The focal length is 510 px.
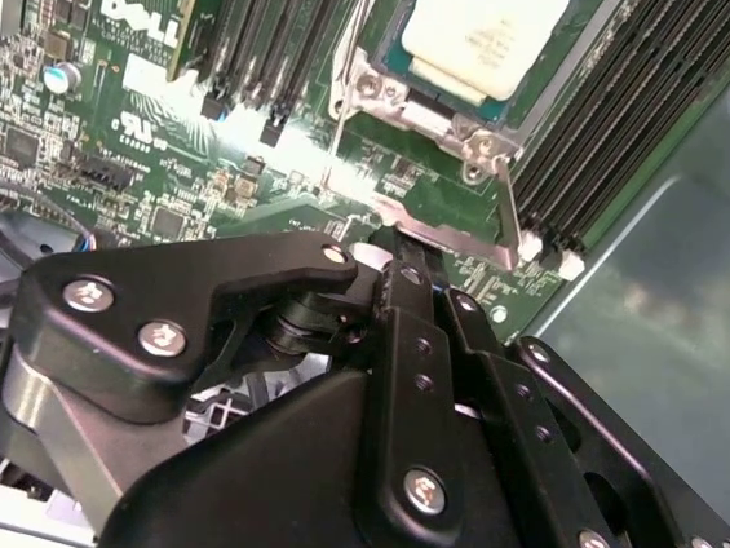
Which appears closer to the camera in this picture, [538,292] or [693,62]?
[693,62]

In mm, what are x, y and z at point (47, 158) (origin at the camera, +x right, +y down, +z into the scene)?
(-123, -45, 197)

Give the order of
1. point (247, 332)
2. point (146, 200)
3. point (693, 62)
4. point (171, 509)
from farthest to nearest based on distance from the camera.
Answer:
point (146, 200) → point (693, 62) → point (247, 332) → point (171, 509)

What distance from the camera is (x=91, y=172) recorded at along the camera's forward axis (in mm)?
191

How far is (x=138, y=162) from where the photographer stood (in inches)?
7.80

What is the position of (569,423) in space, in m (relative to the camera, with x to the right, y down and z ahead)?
(0.043, 0.031, 0.106)

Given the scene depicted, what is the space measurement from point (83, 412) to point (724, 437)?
0.182 metres

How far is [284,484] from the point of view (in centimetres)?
6.3

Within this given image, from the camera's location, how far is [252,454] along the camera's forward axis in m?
0.064

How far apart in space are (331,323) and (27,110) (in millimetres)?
156

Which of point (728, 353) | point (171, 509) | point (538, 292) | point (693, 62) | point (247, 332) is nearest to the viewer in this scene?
point (171, 509)

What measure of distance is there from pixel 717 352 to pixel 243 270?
141 mm

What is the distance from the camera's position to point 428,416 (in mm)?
76

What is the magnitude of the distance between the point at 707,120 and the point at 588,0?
66 millimetres

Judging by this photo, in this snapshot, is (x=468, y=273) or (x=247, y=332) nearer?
(x=247, y=332)

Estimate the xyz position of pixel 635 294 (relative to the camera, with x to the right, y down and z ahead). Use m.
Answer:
(0.101, 0.008, 0.189)

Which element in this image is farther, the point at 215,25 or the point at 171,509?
the point at 215,25

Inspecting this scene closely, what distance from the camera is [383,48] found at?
0.171 metres

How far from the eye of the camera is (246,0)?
16.5 centimetres

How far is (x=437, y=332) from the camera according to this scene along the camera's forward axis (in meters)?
0.101

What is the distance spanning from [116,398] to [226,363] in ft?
0.115

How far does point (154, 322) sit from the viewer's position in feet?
0.234

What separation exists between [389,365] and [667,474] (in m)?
0.059
